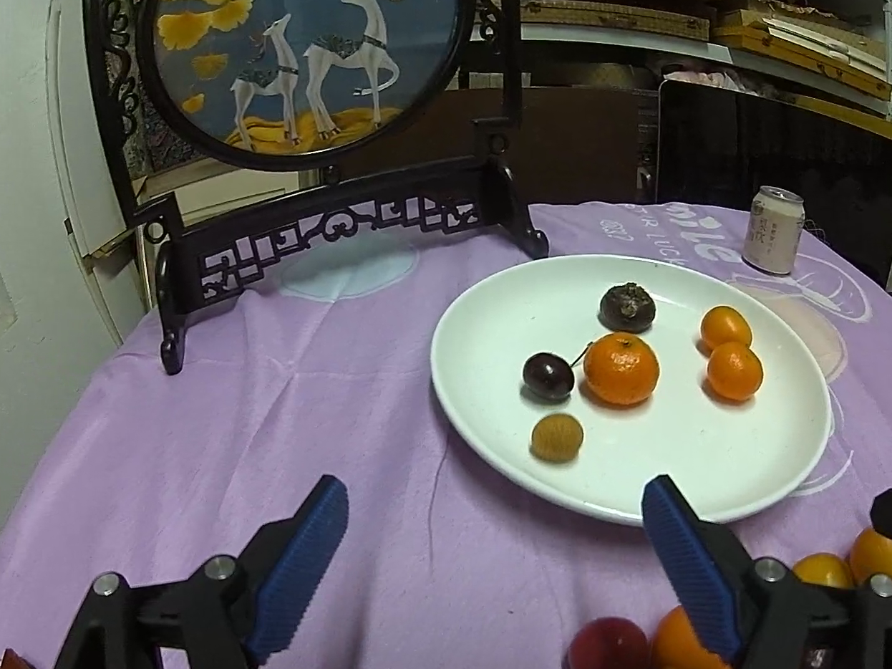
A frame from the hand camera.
**What's the grasp width for the dark cherry at pixel 547,373? [millimetres] No need to be exact. Return JSON.**
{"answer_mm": 31}

**Give me the range from the camera to the small orange fruit at pixel 622,369. [millimetres] No need to be exact. Return JSON.**
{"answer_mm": 241}

**Q: distance between the white plate at pixel 734,460 and the small orange fruit at pixel 622,369? [millimetres] No need to be exact. Return JSON.**
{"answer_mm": 84}

**How much distance separates the camera from the can? [millimetres] No need to be exact. Return JSON.**
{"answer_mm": 379}

**How far apart, point to point, are the dark cherry at pixel 547,373 and the can at pixel 777,211? [millimetres] No need to be exact. Return JSON.**
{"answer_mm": 344}

